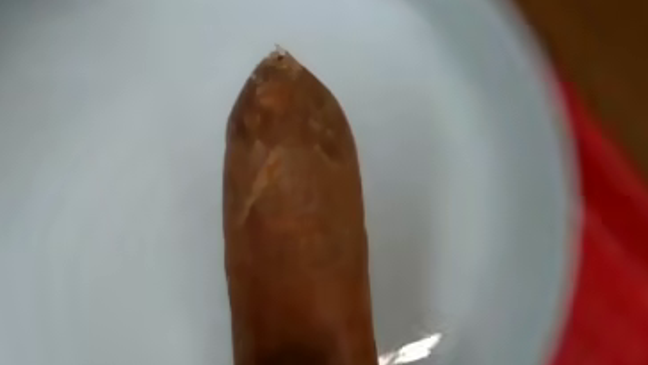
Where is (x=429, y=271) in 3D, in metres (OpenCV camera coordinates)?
(0.031, 0.027, 0.170)

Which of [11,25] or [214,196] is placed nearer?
[11,25]

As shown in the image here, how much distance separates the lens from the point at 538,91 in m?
0.152

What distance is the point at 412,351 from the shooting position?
0.172 m

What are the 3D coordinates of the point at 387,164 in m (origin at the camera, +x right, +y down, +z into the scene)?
(0.017, -0.005, 0.160)

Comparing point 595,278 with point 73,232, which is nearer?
point 73,232

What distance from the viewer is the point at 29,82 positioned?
0.123 meters

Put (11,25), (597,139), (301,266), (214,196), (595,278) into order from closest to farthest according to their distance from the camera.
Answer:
1. (301,266)
2. (11,25)
3. (214,196)
4. (597,139)
5. (595,278)

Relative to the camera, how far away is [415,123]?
0.525ft

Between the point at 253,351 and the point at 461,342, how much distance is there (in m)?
0.106

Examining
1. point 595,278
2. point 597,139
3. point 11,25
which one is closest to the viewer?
point 11,25

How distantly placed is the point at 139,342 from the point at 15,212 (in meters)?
0.043

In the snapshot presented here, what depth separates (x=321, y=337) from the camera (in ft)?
0.259

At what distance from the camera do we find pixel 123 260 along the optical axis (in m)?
0.136

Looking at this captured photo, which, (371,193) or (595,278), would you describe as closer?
(371,193)

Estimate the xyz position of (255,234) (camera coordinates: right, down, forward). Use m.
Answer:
(-0.010, 0.007, 0.081)

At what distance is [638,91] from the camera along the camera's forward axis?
0.199 m

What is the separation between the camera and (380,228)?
16.2cm

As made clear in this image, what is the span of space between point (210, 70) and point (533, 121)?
0.084 metres

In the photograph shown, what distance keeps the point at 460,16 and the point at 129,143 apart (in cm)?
8.5

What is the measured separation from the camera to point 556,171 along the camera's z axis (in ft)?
0.520
